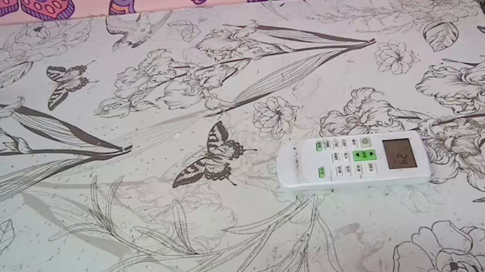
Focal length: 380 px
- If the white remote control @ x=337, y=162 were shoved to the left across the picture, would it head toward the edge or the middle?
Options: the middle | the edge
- the middle
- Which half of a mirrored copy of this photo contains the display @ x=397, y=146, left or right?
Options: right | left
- left
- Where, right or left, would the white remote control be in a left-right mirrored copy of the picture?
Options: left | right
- left
